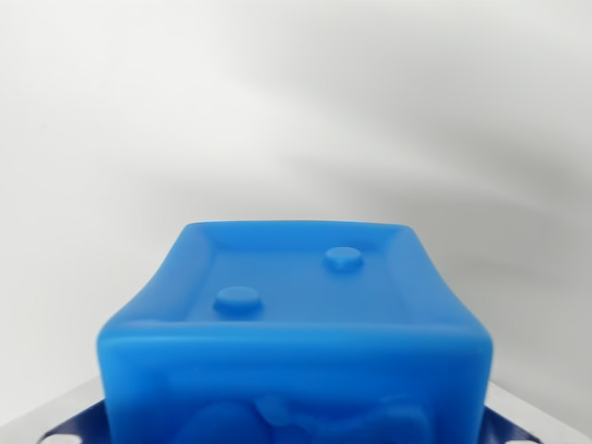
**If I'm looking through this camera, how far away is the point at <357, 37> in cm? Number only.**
20

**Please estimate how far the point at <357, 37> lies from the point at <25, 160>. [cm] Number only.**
16

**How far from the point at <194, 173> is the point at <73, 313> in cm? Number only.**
10

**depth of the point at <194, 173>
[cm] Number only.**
22

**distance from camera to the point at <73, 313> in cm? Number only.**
24

